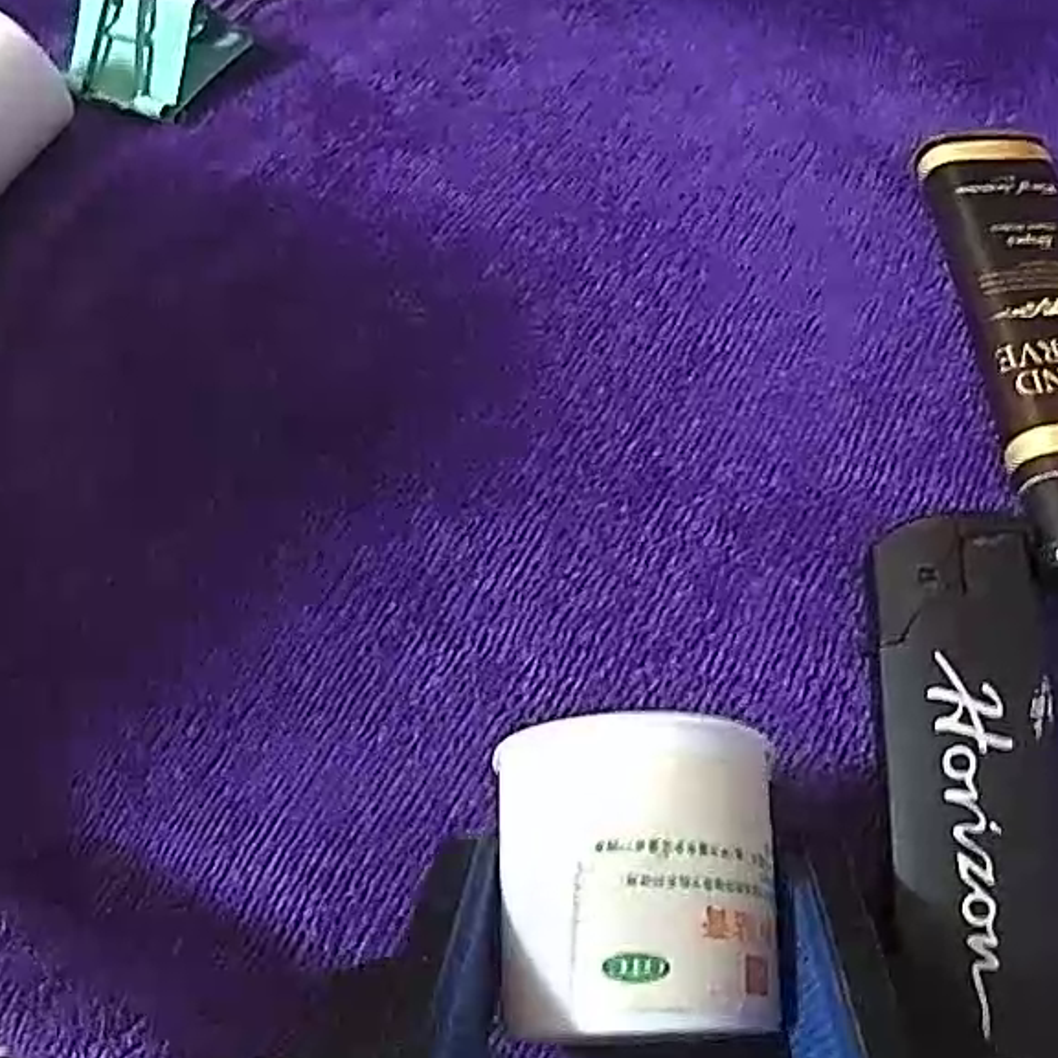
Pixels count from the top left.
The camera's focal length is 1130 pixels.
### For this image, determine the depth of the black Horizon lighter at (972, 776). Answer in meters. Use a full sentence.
Along the camera's viewing axis, the black Horizon lighter at (972, 776) is 0.121 m out.

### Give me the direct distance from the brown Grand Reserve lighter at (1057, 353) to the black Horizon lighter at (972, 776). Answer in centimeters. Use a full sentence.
Measured point to point, the brown Grand Reserve lighter at (1057, 353) and the black Horizon lighter at (972, 776) are 6.2 cm apart.

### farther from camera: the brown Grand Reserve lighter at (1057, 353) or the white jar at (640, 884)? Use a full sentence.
Of the brown Grand Reserve lighter at (1057, 353) and the white jar at (640, 884), the one sitting further away is the brown Grand Reserve lighter.

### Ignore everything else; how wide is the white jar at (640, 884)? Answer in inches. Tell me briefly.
Measured across, the white jar at (640, 884) comes to 1.1 in.

